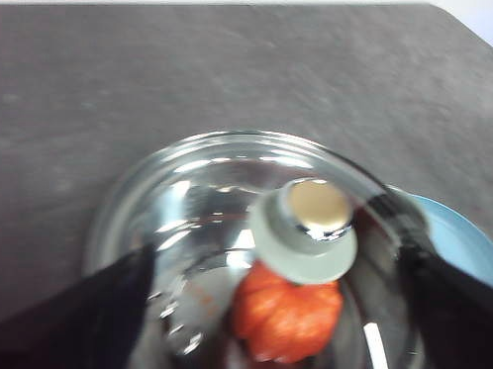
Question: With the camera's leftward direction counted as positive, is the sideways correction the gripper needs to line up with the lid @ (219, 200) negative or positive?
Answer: positive

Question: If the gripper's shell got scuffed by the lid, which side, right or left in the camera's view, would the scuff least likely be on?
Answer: right

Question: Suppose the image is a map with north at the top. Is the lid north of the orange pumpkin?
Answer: yes

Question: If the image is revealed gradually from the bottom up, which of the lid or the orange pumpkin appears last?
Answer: the lid

